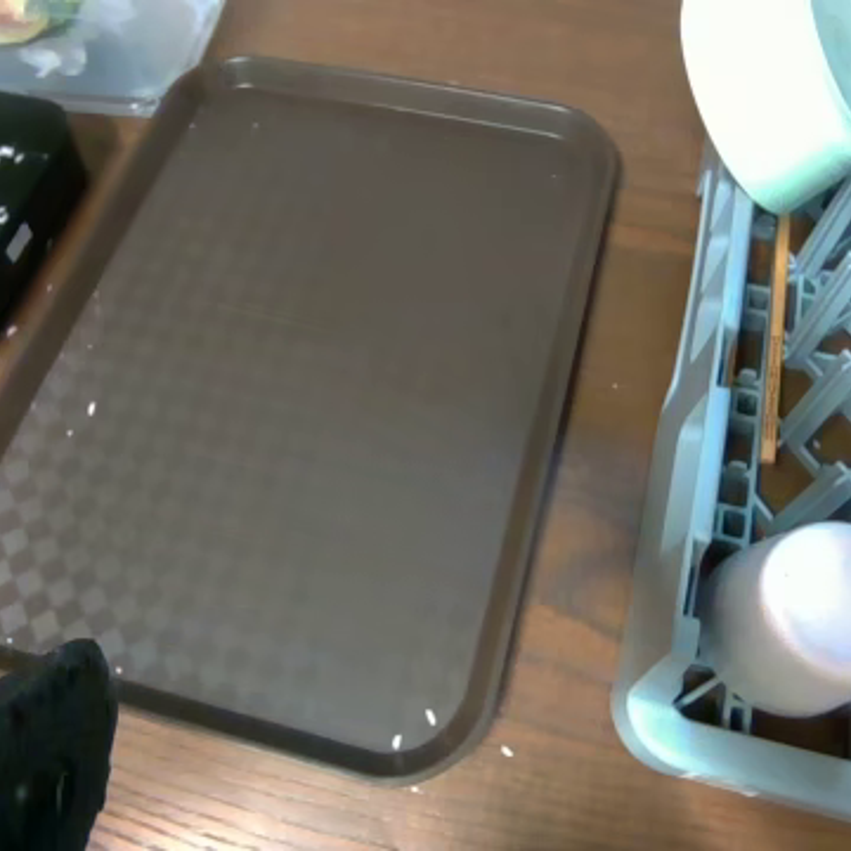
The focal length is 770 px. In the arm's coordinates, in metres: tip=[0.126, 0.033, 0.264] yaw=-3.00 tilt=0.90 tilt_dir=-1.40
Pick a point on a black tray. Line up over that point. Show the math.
Black tray: pixel (242, 492)
Going straight down, the gripper lands at: (494, 780)
Gap right in the picture: about -0.129 m
Gap up in the picture: about 0.134 m
Picture right, in the arm's axes = (cos(yaw), sin(yaw)) = (cos(-3.00), sin(-3.00)) = (-0.990, -0.141)
Picture up, in the arm's axes = (-sin(yaw), cos(yaw)) = (0.141, -0.990)
Move = gap right * picture right + gap up * picture up = -0.129 * (-0.990, -0.141) + 0.134 * (0.141, -0.990) = (0.147, -0.114) m
Goal = tip + move = (0.126, 0.033) + (0.147, -0.114) = (0.273, -0.081) m
Length of the move = sqrt(0.147^2 + (-0.114)^2) = 0.186 m
Lined up before moving (within 0.02 m)? 0.186 >= 0.02, so no
